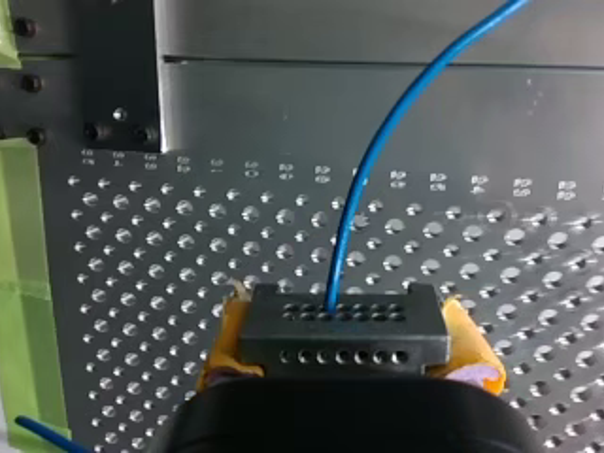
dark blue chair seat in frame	false
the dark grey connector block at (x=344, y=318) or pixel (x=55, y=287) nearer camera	dark grey connector block at (x=344, y=318)
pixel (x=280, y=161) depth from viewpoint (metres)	0.304
